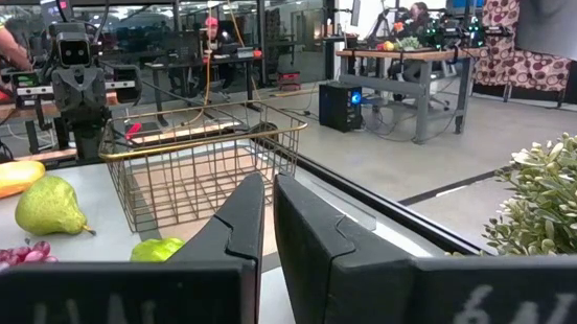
what's the forward distance to the pear from the fingertips along the tool axis
=> 0.29m
The pear sideways from the fingers: how far?
=> Left by 0.26m
